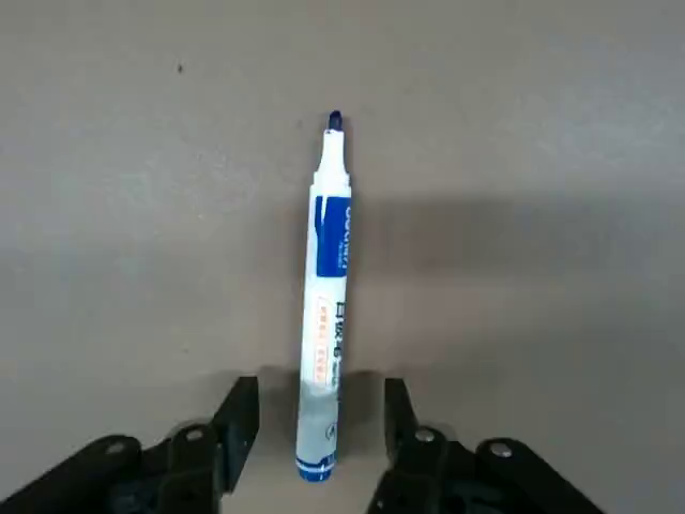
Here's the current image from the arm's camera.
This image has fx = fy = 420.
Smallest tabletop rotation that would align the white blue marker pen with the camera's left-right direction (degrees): 86
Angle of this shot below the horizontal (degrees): 84
